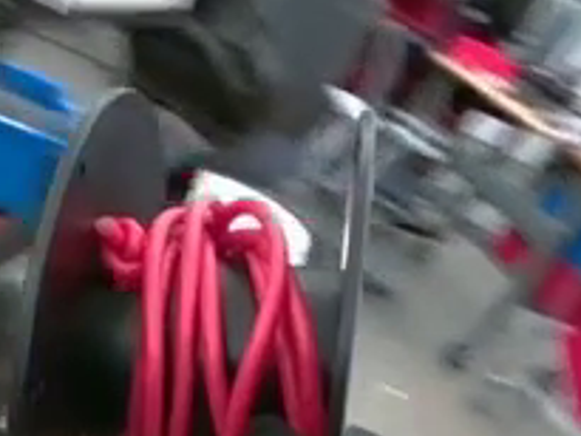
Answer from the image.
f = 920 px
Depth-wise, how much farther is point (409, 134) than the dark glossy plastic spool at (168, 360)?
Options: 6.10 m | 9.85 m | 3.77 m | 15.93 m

3.77 m

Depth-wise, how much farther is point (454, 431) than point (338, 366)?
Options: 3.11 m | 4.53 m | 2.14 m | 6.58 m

3.11 m

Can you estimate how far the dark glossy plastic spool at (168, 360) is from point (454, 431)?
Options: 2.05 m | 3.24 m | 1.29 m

3.24 m

